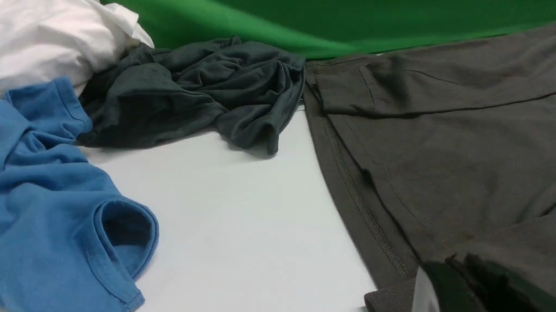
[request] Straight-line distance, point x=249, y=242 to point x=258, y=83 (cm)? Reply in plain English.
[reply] Close to 22.1 cm.
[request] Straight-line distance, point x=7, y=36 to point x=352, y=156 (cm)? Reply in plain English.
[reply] Close to 35.0 cm.
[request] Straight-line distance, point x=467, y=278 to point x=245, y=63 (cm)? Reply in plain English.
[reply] Close to 47.7 cm.
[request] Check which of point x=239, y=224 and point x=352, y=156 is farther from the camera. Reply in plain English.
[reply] That's point x=352, y=156.
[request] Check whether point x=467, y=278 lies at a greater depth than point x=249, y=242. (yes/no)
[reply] No
